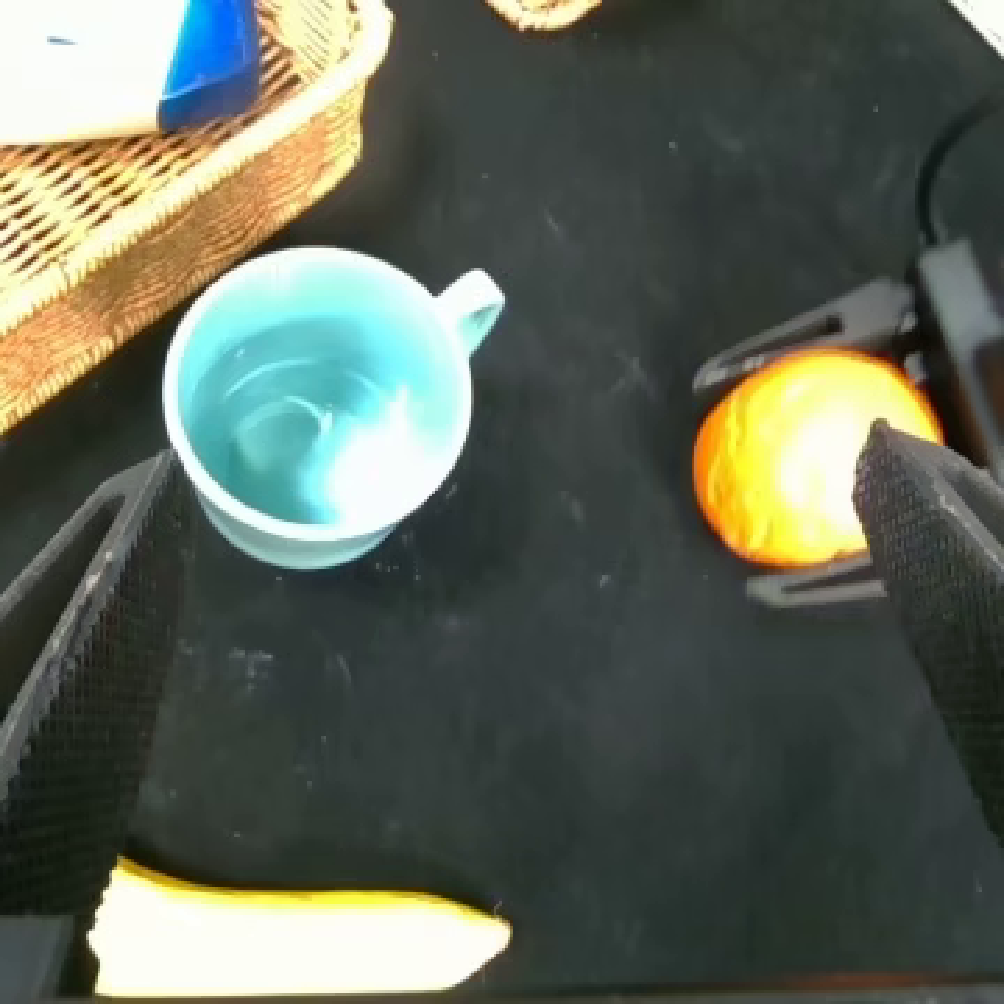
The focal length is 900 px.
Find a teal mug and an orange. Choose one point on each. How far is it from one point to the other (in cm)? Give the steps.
Teal mug: pixel (316, 366), depth ≈ 30.1 cm
Orange: pixel (782, 436), depth ≈ 28.4 cm
Gap across the image ≈ 15.1 cm
Depth gap = 30.1 − 28.4 = 1.7 cm
Total distance = √(gap across the image² + depth gap²) = √(15.1² + 1.7²) = 15.2 cm
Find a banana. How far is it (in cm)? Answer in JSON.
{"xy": [193, 938], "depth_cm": 25.7}
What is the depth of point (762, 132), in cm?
40.1
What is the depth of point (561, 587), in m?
0.332
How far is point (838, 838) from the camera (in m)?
0.334
